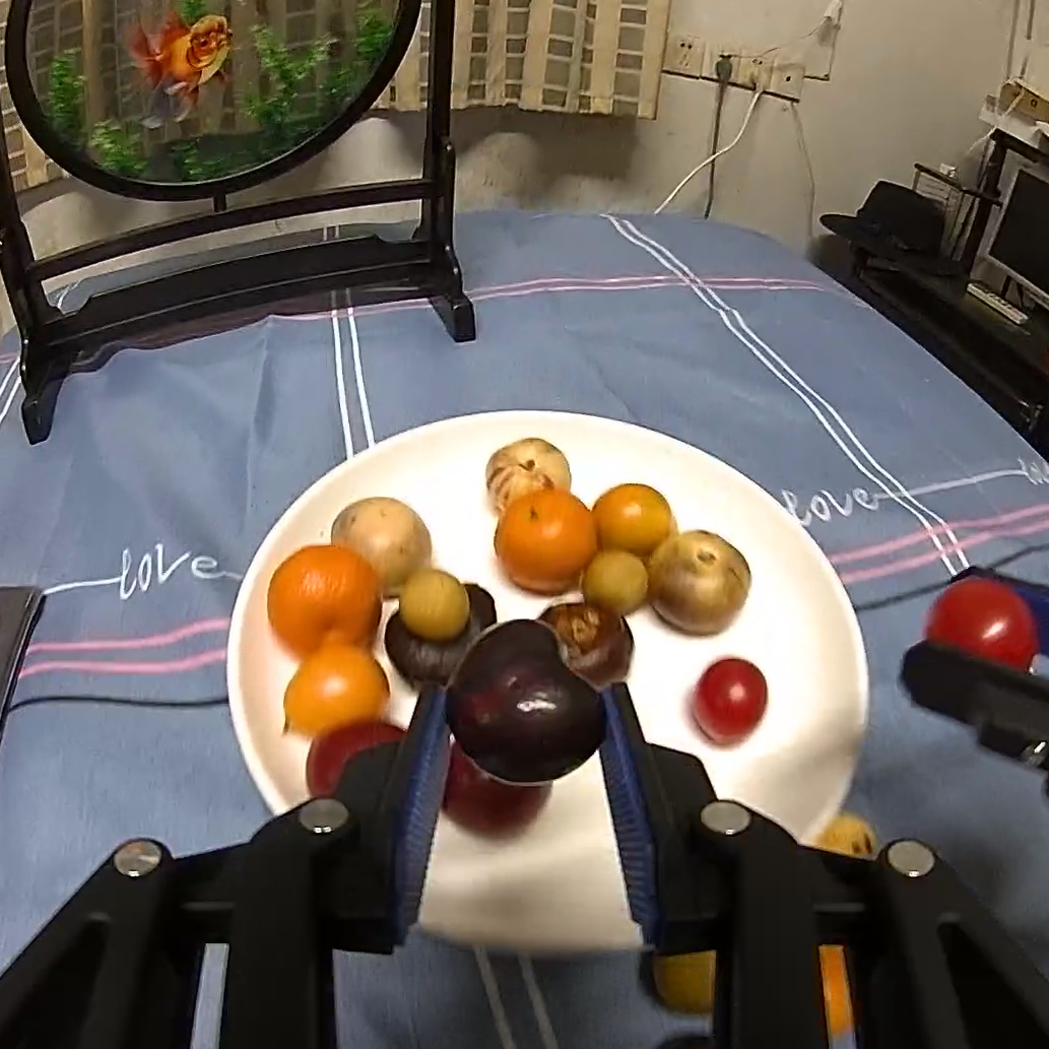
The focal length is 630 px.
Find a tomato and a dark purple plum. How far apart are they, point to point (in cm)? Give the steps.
Tomato: pixel (981, 625), depth ~ 11.0 cm
Dark purple plum: pixel (524, 714), depth ~ 10.6 cm
Difference in the image plane ~ 10.3 cm
Depth difference = 11.0 - 10.6 = 0.4 cm
Distance = sqrt(difference in the image plane**2 + depth difference**2) = sqrt(10.3**2 + 0.4**2) = 10.3 cm
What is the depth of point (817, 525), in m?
0.321
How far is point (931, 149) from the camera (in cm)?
106.8
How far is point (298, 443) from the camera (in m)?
0.346
